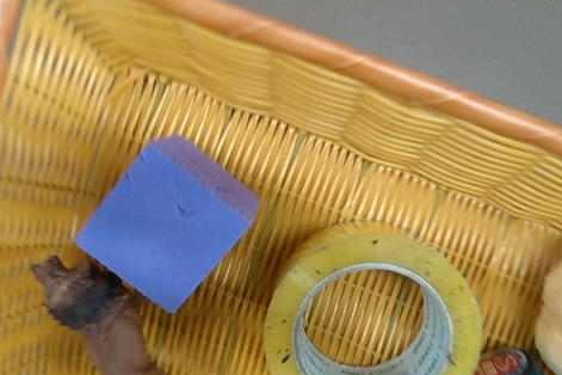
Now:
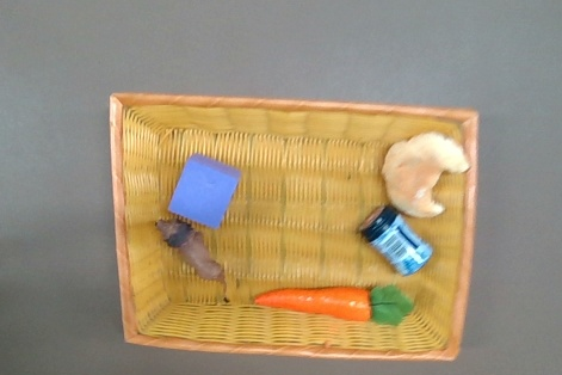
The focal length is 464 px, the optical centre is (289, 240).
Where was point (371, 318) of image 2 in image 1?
out of view
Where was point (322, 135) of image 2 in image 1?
[443, 178]
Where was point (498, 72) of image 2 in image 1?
out of view
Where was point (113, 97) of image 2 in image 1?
out of view
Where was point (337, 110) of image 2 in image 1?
[524, 136]
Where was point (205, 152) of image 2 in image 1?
[200, 139]
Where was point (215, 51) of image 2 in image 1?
out of view
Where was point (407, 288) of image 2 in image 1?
out of view
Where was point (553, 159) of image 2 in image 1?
out of view
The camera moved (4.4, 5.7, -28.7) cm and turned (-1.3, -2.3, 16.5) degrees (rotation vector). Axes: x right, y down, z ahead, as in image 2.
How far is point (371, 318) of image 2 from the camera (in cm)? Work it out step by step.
In image 1: out of view, so can't triangulate
Depth by eye ≈ 56.9 cm
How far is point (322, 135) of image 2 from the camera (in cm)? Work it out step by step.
In image 1: (443, 178)
Lens distortion: small
Corrected for the turn = (443, 178) rotated by (1.3, 2.3, -16.5) degrees = (438, 122)
Shift in x = 438 − 322 = 116 px
Pixels from centre = 438 − 289 = 149 px
Depth = (focal length × move right − pixels from centre × move ahead) ÷ shift = (464 × 4.4 − 149 × (-28.7)) ÷ 116 = (2041.6 − (-4276.3)) ÷ 116 = 6317.9 ÷ 116 = 54.5 cm
